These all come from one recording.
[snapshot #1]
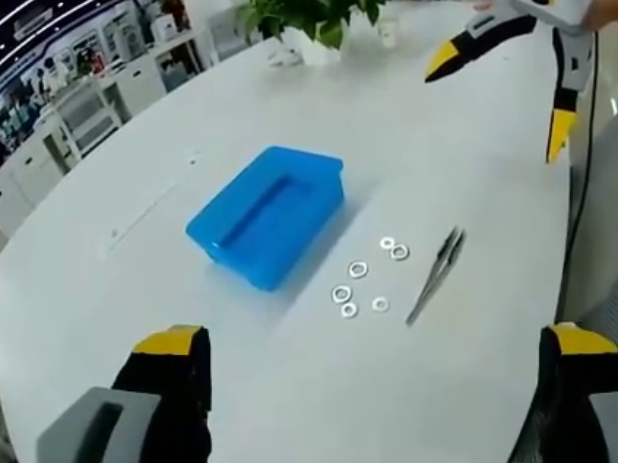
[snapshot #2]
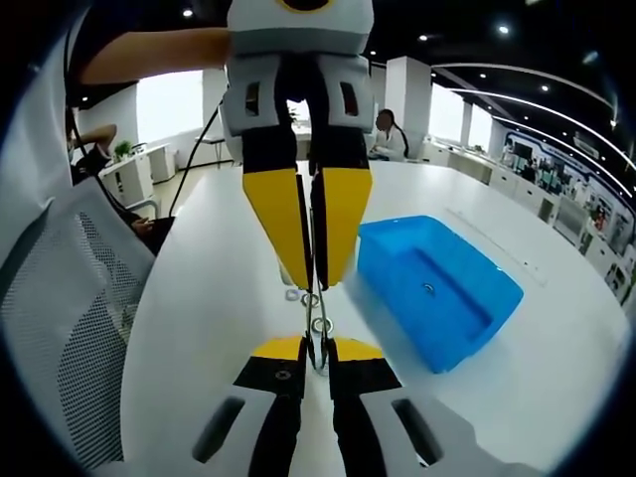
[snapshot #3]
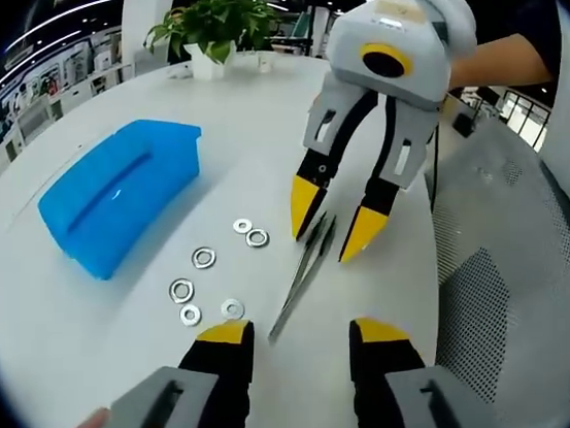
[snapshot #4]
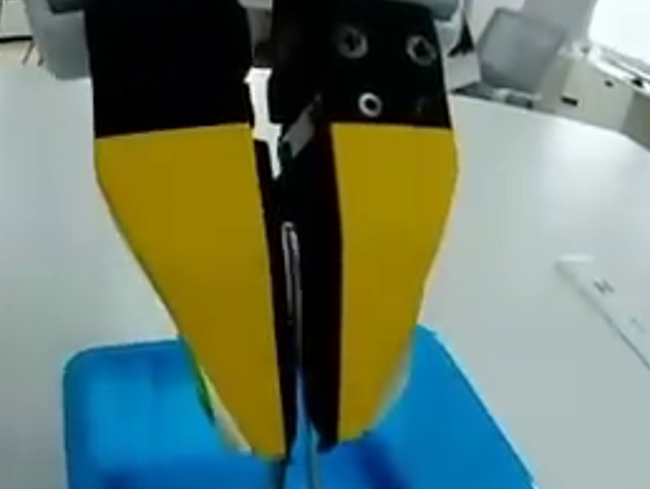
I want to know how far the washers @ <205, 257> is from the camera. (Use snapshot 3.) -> ~15.9 cm
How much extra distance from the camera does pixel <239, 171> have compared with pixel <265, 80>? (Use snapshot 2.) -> ~53.2 cm
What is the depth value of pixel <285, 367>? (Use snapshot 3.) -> ~11.0 cm
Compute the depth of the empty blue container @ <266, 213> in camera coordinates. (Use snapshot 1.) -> ~39.7 cm
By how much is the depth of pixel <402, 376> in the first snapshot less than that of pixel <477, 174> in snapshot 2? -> 228.3 cm
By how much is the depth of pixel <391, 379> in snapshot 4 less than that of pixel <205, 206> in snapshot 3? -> 11.8 cm
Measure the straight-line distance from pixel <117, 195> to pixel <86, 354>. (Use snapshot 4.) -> ~9.6 cm
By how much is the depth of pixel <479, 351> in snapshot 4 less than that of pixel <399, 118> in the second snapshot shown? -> 315.7 cm
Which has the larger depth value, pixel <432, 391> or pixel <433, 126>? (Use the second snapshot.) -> pixel <433, 126>
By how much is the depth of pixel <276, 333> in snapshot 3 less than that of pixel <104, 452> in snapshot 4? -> 2.5 cm
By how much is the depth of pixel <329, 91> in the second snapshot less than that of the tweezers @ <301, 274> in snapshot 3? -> 7.3 cm
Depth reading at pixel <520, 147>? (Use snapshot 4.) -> ~62.3 cm
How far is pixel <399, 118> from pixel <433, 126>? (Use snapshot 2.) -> ~118.4 cm
